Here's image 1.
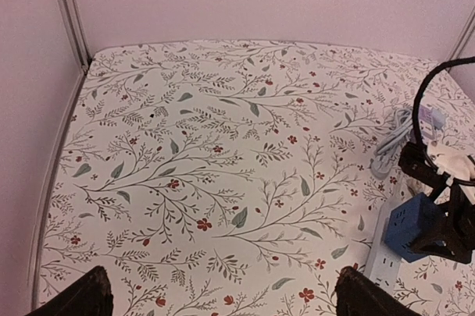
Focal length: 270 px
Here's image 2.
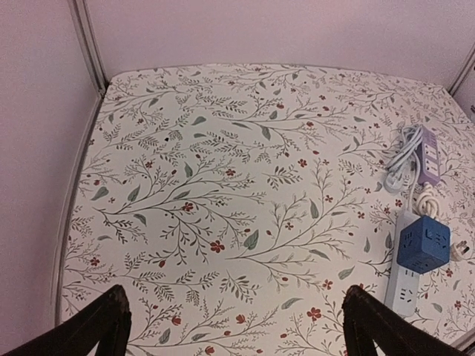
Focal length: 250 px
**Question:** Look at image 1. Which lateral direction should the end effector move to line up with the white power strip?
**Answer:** Right.

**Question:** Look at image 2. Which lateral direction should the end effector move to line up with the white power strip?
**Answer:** Right.

